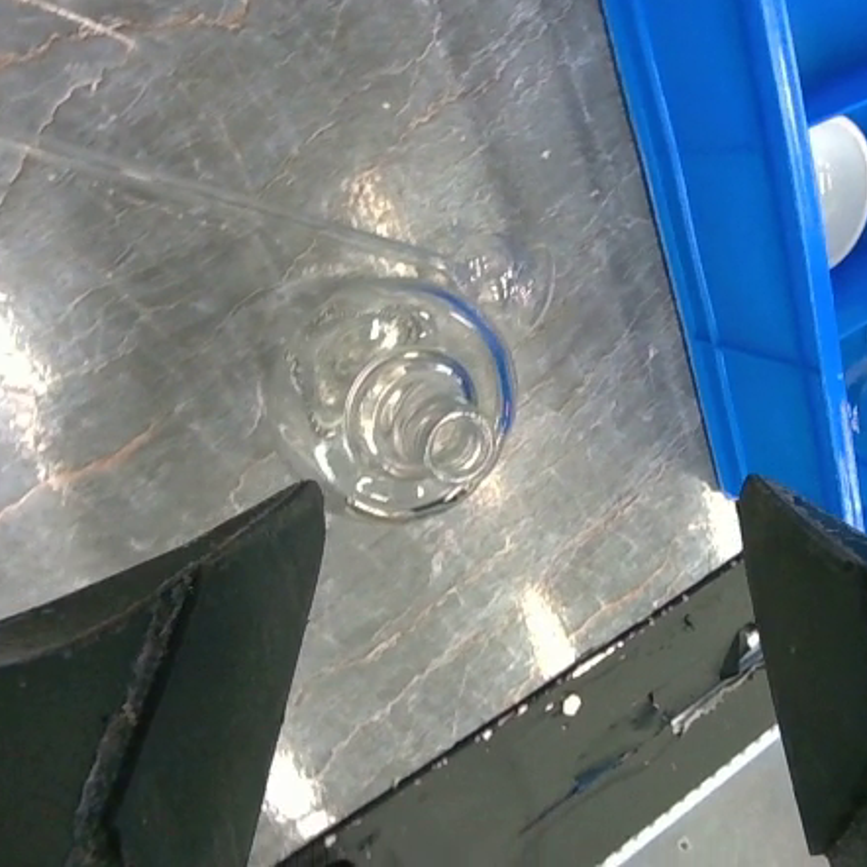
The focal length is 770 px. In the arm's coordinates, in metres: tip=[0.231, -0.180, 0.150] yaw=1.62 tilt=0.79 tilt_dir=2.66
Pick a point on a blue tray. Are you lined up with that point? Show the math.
Blue tray: at (752, 32)
Spot straight below the gripper: (348, 374)
Error right in the image ≈ 0.103 m
Error up in the image ≈ 0.107 m
Image right, in the arm's axes = (cos(yaw), sin(yaw)) = (cos(1.62), sin(1.62)) = (-0.049, 0.999)
Image up, in the arm's axes = (-sin(yaw), cos(yaw)) = (-0.999, -0.049)
Move = error right * image right + error up * image up = 0.103 * (-0.049, 0.999) + 0.107 * (-0.999, -0.049) = (-0.112, 0.098) m
Goal = tip + move = (0.231, -0.180) + (-0.112, 0.098) = (0.119, -0.082) m
Length of the move = sqrt((-0.112)^2 + 0.098^2) = 0.149 m
Lined up (within 0.02 m)? 0.149 >= 0.02, so no
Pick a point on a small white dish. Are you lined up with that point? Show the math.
Small white dish: at (838, 146)
Spot straight below the gripper: (348, 374)
Error right in the image ≈ 0.201 m
Error up in the image ≈ 0.084 m
Image right, in the arm's axes = (cos(yaw), sin(yaw)) = (cos(1.62), sin(1.62)) = (-0.049, 0.999)
Image up, in the arm's axes = (-sin(yaw), cos(yaw)) = (-0.999, -0.049)
Move = error right * image right + error up * image up = 0.201 * (-0.049, 0.999) + 0.084 * (-0.999, -0.049) = (-0.094, 0.197) m
Goal = tip + move = (0.231, -0.180) + (-0.094, 0.197) = (0.137, 0.017) m
Length of the move = sqrt((-0.094)^2 + 0.197^2) = 0.218 m
Lined up (within 0.02 m)? 0.218 >= 0.02, so no
